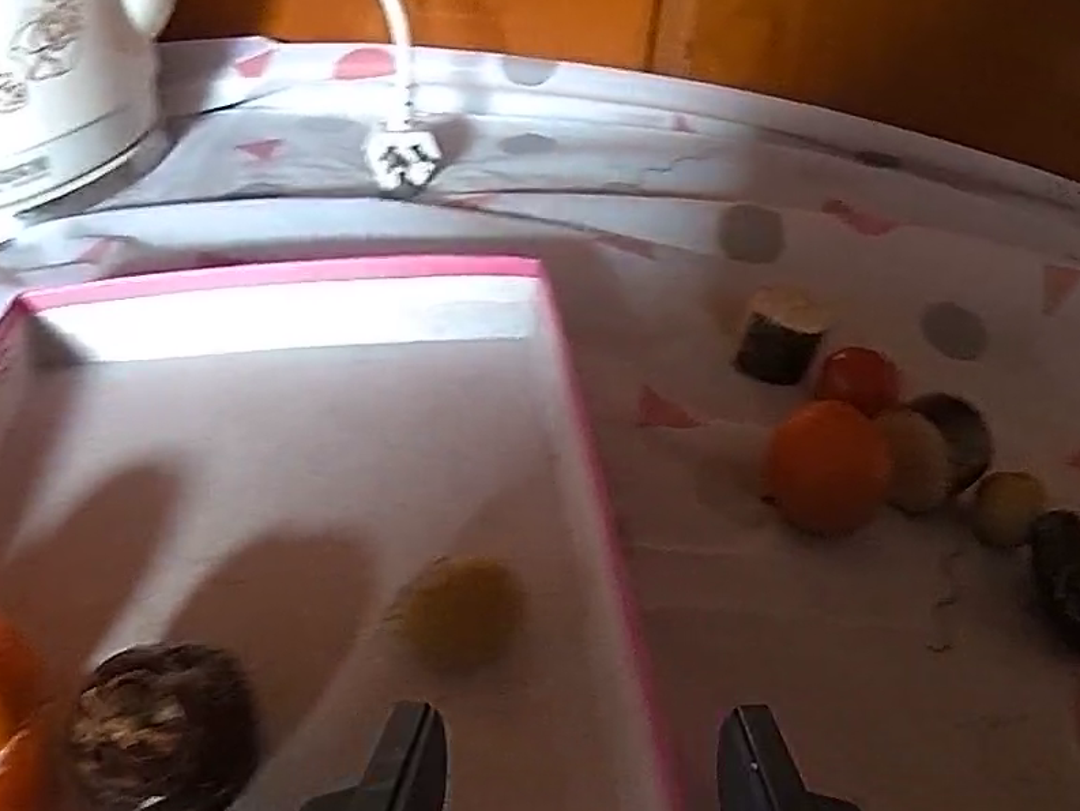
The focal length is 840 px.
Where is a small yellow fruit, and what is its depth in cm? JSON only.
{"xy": [459, 615], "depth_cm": 18.3}
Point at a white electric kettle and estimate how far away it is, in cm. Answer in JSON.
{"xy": [10, 42], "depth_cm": 26.5}
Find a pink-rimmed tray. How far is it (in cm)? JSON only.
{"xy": [495, 446], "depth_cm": 24.6}
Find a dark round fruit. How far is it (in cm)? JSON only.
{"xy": [160, 738], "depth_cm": 14.7}
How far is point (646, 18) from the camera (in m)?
0.43
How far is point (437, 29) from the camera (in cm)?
43.2
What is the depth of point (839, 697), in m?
0.20
